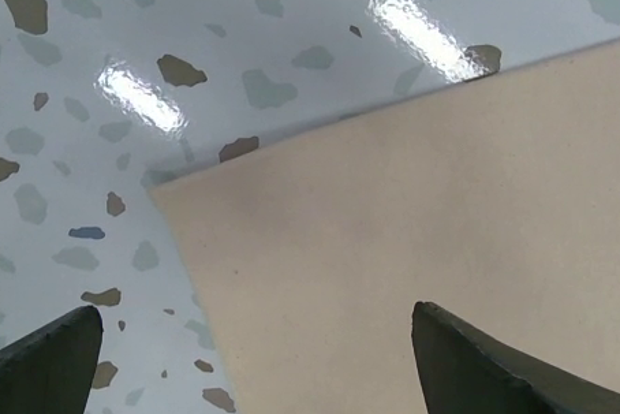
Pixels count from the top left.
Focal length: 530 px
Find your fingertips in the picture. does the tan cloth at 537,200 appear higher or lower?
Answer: Higher.
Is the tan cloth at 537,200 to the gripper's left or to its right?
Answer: right
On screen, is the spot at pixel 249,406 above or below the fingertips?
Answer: Below.
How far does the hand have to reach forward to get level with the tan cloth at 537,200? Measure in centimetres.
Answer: 7.7 centimetres.
